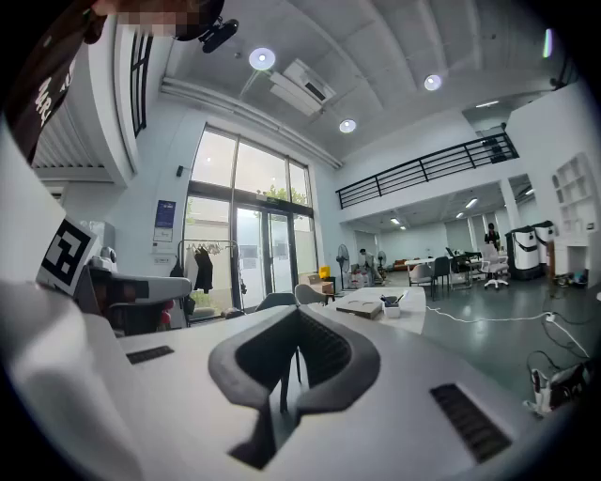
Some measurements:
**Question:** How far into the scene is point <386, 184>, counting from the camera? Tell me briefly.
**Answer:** 4.20 m.

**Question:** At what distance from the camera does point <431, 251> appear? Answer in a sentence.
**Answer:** That's 5.81 m.

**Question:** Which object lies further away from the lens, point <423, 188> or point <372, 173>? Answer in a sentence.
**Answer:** It would be point <372, 173>.

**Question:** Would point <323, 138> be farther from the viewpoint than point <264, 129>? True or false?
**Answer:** True

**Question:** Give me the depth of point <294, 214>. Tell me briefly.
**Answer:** Roughly 4.17 m from the viewpoint.

